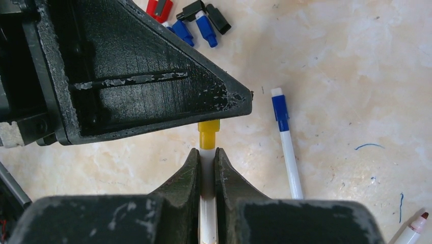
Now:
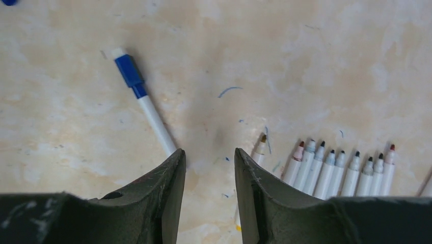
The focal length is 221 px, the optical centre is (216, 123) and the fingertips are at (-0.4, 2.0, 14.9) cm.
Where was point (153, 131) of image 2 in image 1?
[284, 160]
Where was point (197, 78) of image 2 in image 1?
[338, 126]
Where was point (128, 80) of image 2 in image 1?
[277, 115]
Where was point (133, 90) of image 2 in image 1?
[279, 123]
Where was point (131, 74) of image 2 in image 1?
[281, 111]
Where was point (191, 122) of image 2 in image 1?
[321, 163]
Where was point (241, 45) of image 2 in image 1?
[395, 107]
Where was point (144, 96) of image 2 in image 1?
[286, 131]
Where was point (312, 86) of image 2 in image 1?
out of view
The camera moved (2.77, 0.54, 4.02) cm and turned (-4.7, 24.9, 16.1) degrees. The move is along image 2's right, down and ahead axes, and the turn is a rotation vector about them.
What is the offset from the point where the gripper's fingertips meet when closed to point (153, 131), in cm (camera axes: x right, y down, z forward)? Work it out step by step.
In image 1: (284, 160)
Lens distortion: small
With the camera's turn undone = (284, 160) rotated by (4.7, -24.9, -16.1) degrees = (191, 134)
Disparity in x = 191 − 153 = 38 px
Pixels from centre = 191 − 216 = -25 px
Depth = (focal length × move right − pixels from centre × move ahead) / disparity = (221 × 2.77 − (-25) × 4.02) / 38 = (612.17 − (-100.5)) / 38 = 712.67 / 38 = 18.8 cm
Right of the camera = (x − centre x) × depth / focal length = (153 − 216) × 18.8 / 221 = -5.4 cm
Down from the camera = (y − centre y) × depth / focal length = (131 − 123) × 18.8 / 221 = 0.7 cm
From the fingertips = (right, down, depth) − fingertips = (-5.4, 0.7, 18.8) − (-0.4, 2.0, 14.9) = (-5.0, -1.3, 3.9) cm
Between the fingers? no
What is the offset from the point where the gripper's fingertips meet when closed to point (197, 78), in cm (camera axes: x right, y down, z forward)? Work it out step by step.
In image 1: (338, 126)
Lens distortion: small
With the camera's turn undone = (338, 126) rotated by (4.7, -24.9, -16.1) degrees = (227, 91)
Disparity in x = 227 − 197 = 30 px
Pixels from centre = 227 − 216 = 11 px
Depth = (focal length × move right − pixels from centre × move ahead) / disparity = (221 × 2.77 − 11 × 4.02) / 30 = (612.17 − 44.22) / 30 = 567.95 / 30 = 18.9 cm
Right of the camera = (x − centre x) × depth / focal length = (197 − 216) × 18.9 / 221 = -1.6 cm
Down from the camera = (y − centre y) × depth / focal length = (78 − 123) × 18.9 / 221 = -3.8 cm
From the fingertips = (right, down, depth) − fingertips = (-1.6, -3.8, 18.9) − (-0.4, 2.0, 14.9) = (-1.2, -5.8, 4.0) cm
Between the fingers? no
